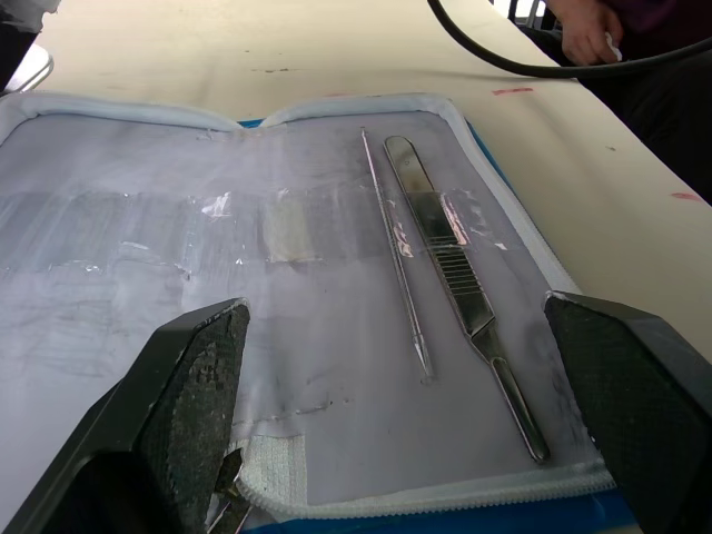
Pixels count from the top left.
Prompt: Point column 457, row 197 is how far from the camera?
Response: 14.1 centimeters.

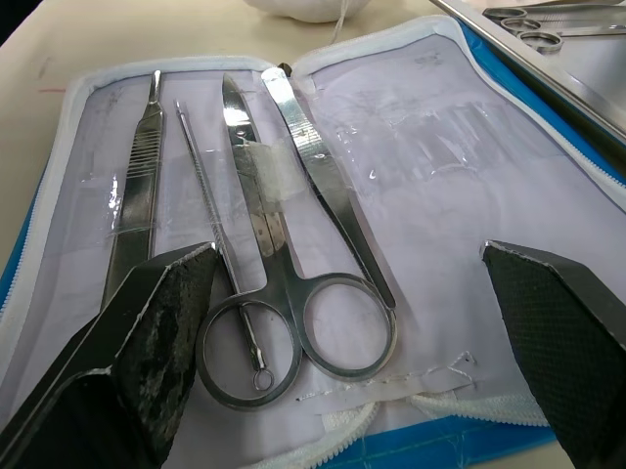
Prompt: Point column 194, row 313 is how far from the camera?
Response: 7.9 centimeters.

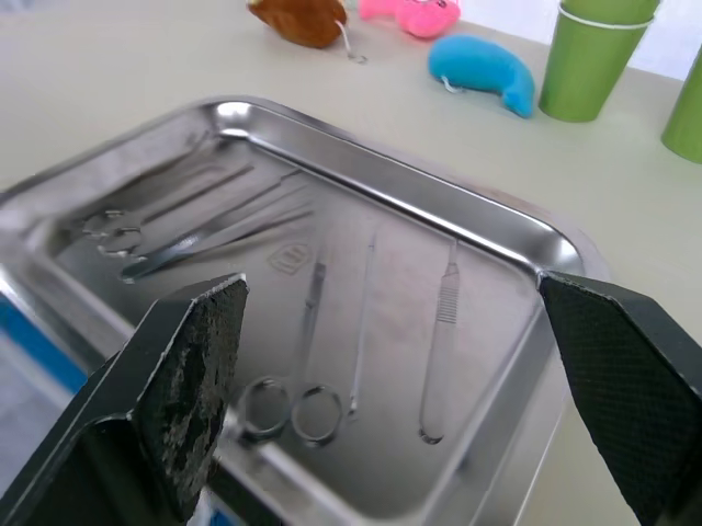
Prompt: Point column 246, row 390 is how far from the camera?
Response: 18.4 centimeters.

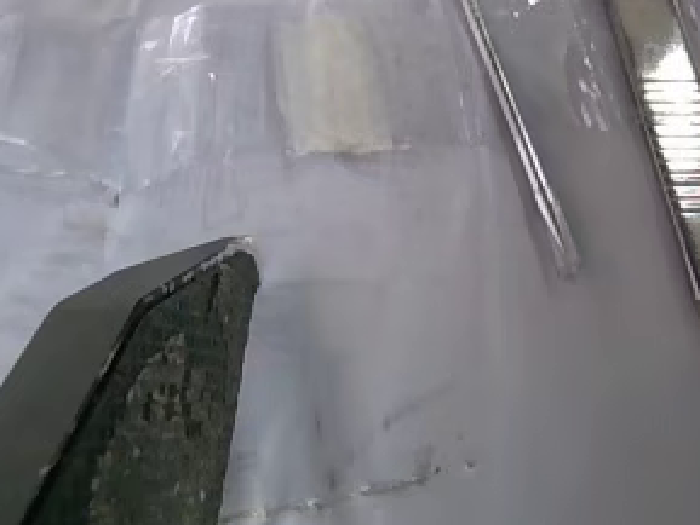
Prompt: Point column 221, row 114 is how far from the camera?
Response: 12.6 centimeters.

